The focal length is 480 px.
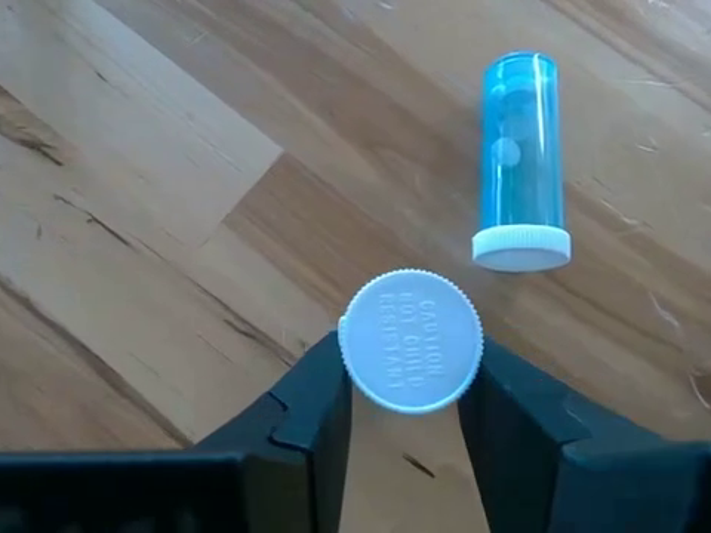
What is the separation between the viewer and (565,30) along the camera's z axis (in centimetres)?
16.8

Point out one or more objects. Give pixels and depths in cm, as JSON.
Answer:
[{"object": "white cap", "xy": [411, 339], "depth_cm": 8.6}, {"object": "blue bottle", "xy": [523, 157], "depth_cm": 13.6}]

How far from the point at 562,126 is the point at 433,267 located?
0.217 ft

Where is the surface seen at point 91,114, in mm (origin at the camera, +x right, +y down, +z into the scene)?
(-92, -53, 168)

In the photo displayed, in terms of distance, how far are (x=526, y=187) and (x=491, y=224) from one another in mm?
14

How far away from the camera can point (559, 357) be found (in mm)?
148

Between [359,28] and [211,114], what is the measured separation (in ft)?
0.20

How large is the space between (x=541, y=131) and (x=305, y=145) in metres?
0.07

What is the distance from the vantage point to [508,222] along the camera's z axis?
130 millimetres

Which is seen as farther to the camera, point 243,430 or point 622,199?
point 622,199

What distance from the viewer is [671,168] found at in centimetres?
15.8

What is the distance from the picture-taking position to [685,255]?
0.500ft

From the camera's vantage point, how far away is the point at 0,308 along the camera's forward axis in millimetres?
156

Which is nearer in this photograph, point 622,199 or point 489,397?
point 489,397

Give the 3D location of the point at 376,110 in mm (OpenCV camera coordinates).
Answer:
(7, -54, 165)

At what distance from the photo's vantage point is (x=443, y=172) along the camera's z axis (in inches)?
6.30

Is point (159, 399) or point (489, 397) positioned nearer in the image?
point (489, 397)

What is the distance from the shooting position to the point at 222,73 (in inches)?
6.65
